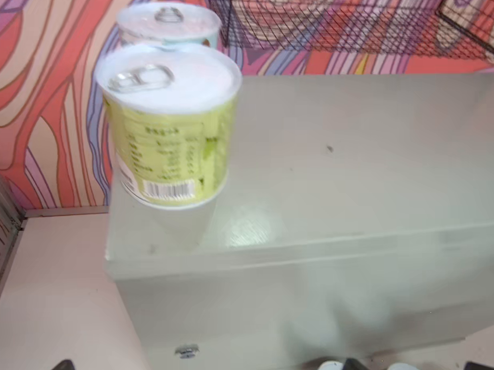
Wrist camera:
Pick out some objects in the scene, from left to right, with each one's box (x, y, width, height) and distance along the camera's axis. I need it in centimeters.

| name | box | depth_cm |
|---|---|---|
| white-lidded tin can | [95, 44, 147, 165] | 12.1 |
| white-lidded tin can | [117, 2, 104, 46] | 18.9 |

